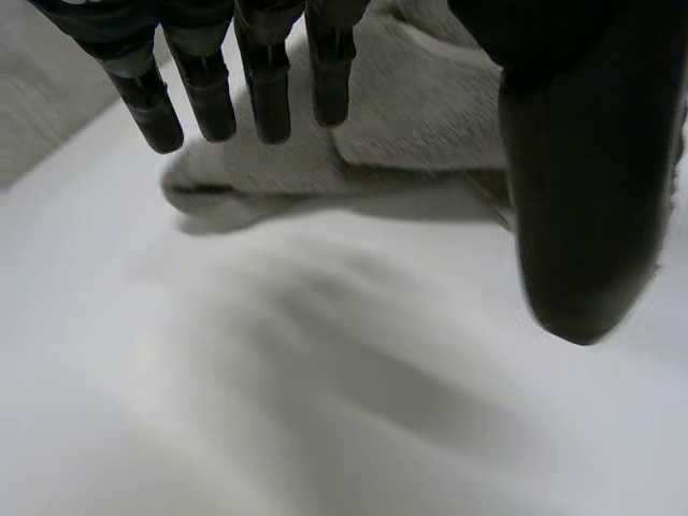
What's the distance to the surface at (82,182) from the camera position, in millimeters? 500
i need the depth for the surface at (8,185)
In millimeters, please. 586
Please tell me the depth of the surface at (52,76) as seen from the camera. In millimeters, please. 599
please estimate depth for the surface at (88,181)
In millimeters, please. 497
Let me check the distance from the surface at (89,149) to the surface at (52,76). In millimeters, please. 144
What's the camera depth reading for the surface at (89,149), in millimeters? 561
